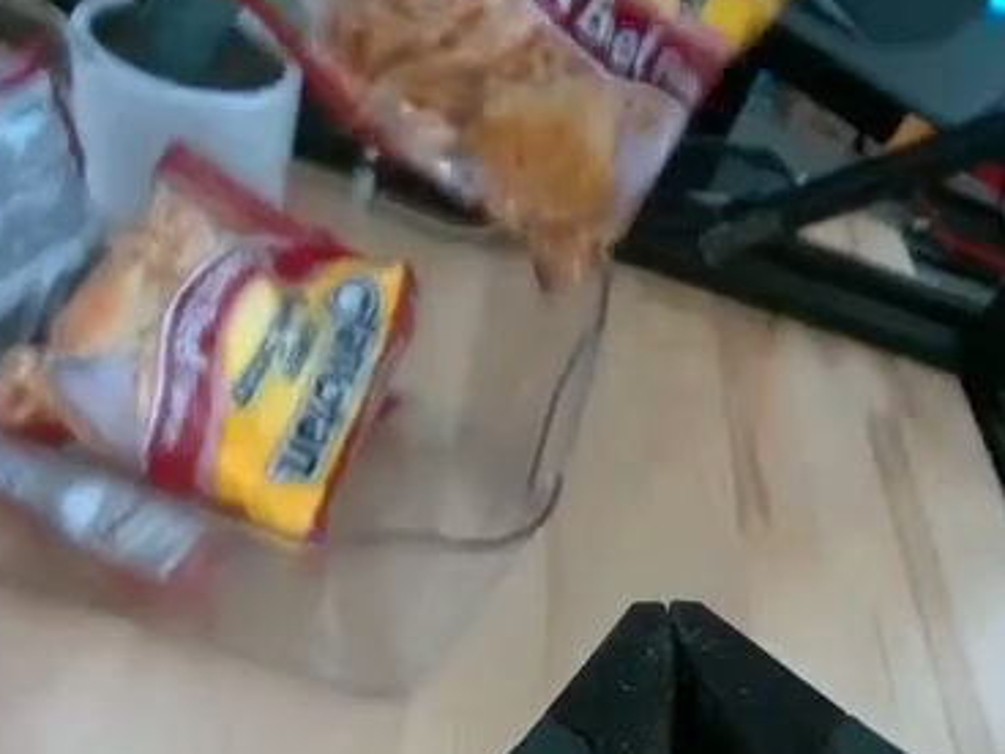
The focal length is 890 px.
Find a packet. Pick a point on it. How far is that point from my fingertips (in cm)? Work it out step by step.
Where the fingertips would meet: pixel (660, 637), depth ≈ 11.0 cm
Packet: pixel (208, 367), depth ≈ 27.8 cm
Ahead = object depth - fingertip depth = 27.8 - 11.0 = 16.8 cm
Right of the fingertips ≈ -12.6 cm
Down from the fingertips ≈ -5.5 cm
Total distance = √(ahead² + right² + down²) = √(16.8² + (-12.6)² + (-5.5)²) = 21.7 cm
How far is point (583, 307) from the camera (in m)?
0.510
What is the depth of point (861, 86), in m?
0.818
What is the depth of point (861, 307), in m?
0.595
